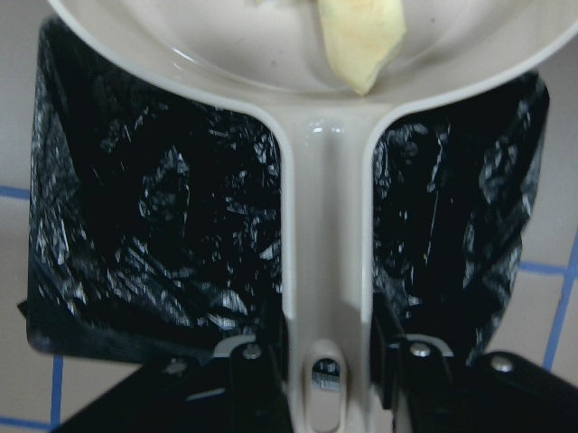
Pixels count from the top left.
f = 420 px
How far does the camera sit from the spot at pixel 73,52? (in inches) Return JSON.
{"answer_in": 11.1}
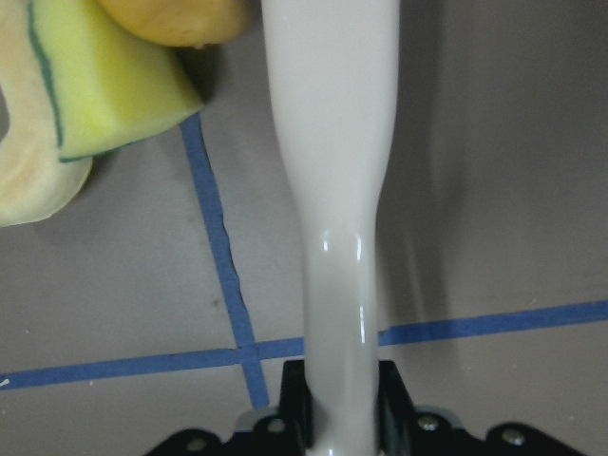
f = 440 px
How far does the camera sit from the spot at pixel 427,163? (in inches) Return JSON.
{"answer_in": 7.3}
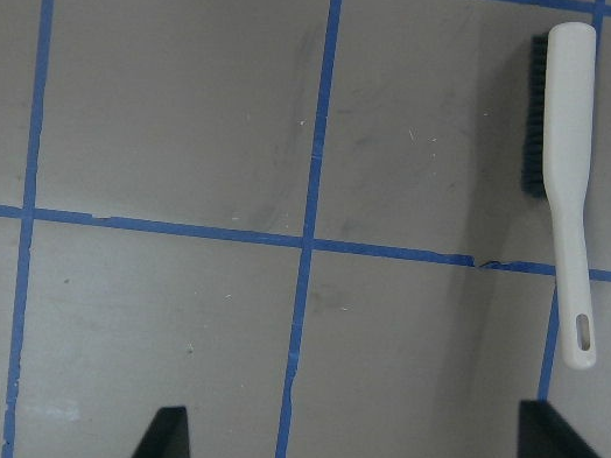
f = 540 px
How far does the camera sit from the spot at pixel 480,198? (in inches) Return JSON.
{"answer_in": 19.3}
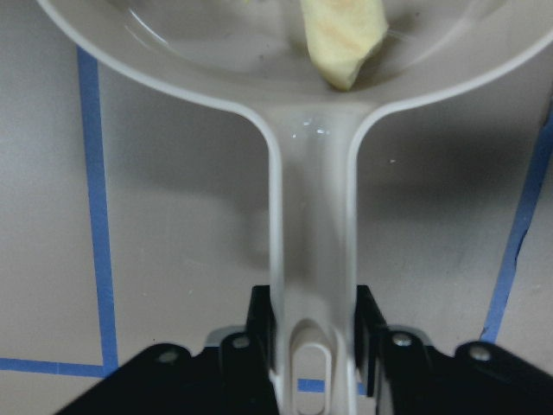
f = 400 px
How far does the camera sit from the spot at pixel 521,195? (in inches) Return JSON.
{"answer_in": 8.7}
